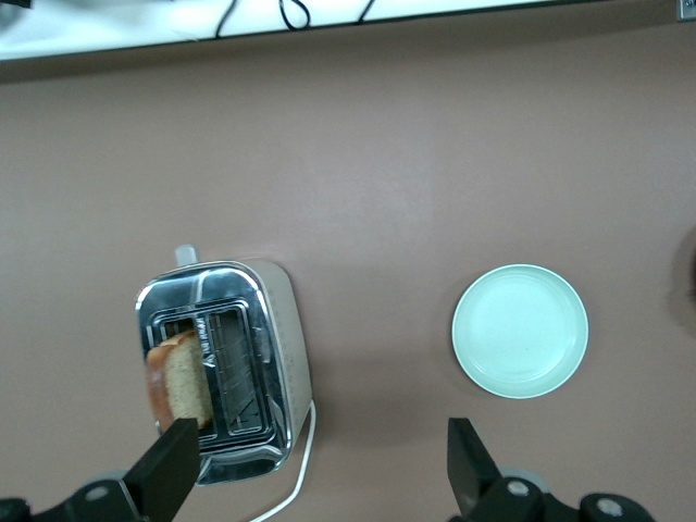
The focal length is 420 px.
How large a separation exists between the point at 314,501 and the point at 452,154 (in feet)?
1.899

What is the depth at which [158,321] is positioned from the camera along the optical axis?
47.2 centimetres

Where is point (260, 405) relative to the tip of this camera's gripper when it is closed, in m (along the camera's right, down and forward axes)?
(-0.092, 0.094, 0.306)

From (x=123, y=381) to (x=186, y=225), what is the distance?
267 millimetres

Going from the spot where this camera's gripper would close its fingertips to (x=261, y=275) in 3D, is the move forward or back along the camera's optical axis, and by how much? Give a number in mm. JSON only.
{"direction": "forward", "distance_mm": 328}

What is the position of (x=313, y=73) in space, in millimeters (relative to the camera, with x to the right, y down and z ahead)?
(-58, -294, 640)

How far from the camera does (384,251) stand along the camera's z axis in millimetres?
644

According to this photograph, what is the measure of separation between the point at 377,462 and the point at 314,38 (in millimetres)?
660

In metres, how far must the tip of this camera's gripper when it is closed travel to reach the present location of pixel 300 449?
0.542

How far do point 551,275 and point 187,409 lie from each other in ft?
1.705

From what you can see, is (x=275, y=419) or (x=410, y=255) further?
(x=410, y=255)

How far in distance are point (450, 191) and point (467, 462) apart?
1.820ft

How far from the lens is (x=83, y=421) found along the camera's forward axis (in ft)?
2.190

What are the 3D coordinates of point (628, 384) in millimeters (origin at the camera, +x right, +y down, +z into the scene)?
(420, 180, 635)

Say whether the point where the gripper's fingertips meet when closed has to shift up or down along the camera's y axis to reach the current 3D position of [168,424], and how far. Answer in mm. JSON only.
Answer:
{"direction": "down", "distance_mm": 101}

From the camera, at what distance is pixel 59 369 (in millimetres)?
666

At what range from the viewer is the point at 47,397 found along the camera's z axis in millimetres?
668

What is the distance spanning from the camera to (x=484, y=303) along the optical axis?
2.080 ft

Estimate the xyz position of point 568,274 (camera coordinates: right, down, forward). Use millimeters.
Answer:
(328, 13, 634)

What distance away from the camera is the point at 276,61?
25.27 inches

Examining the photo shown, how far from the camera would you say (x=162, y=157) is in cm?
65.2

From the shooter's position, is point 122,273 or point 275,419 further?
point 122,273

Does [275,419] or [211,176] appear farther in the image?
[211,176]

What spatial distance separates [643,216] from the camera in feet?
2.060

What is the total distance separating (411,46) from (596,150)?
32.0 centimetres
